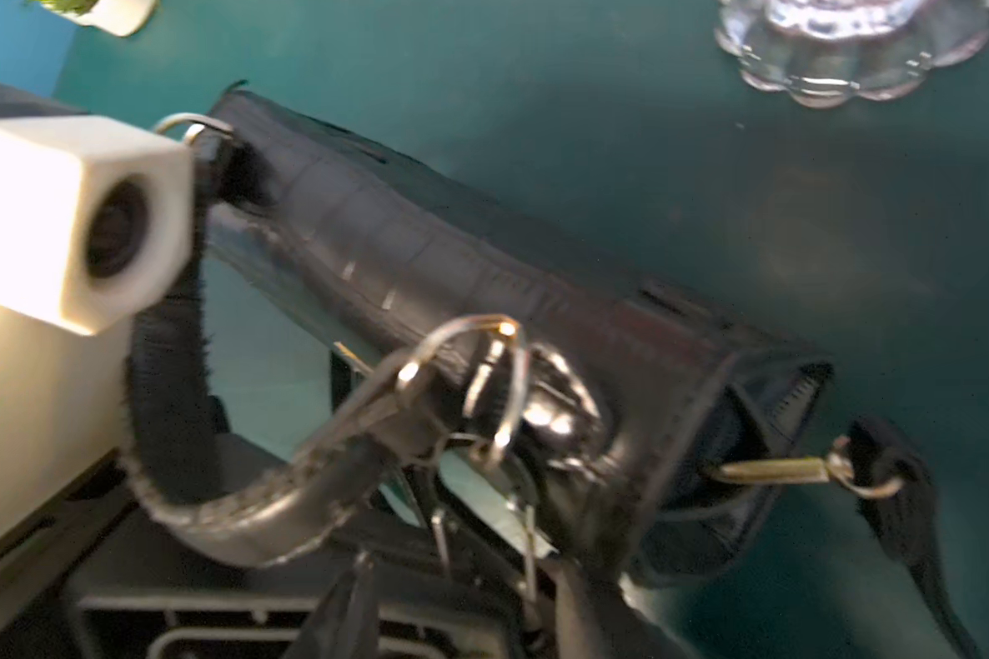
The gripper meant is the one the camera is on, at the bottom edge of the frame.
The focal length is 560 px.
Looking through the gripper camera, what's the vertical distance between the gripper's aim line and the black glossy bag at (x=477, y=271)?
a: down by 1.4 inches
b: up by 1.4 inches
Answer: b: up by 1.4 inches
